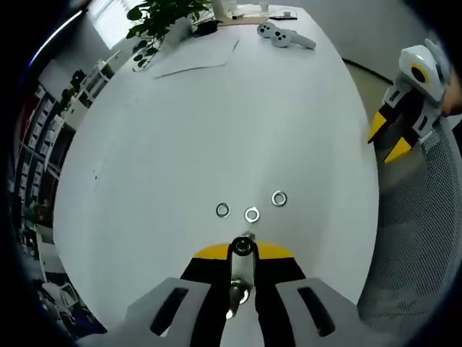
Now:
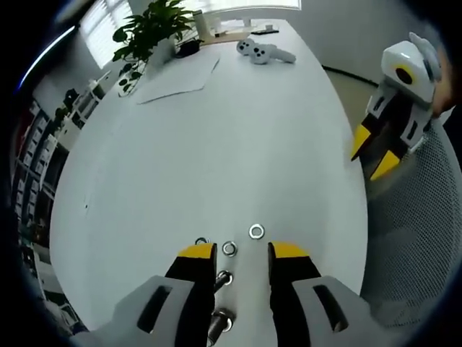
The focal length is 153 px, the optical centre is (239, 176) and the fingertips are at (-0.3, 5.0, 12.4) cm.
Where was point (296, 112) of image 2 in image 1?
[316, 94]
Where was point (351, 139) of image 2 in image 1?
[367, 125]
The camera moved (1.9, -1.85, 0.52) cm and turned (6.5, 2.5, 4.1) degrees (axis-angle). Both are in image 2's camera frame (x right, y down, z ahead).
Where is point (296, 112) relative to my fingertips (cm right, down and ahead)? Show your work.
Same point in image 1: (316, 94)
Lens distortion: too large to triangulate
Depth ≈ 24.9 cm
Right of the camera ≈ 10.4 cm
Down from the camera ≈ -11.7 cm
Offset = (right, down, depth) − fingertips = (10.4, -11.7, 24.9) − (-0.3, 5.0, 12.4) = (10.7, -16.7, 12.5) cm
Would the fingertips close on that exact spot? no
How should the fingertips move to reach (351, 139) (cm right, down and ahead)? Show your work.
Same point in image 1: (367, 125)
Lens distortion: too large to triangulate
Depth ≈ 21.0 cm
Right of the camera ≈ 19.9 cm
Down from the camera ≈ -6.5 cm
Offset = (right, down, depth) − fingertips = (19.9, -6.5, 21.0) − (-0.3, 5.0, 12.4) = (20.2, -11.5, 8.6) cm
Would the fingertips close on that exact spot? no
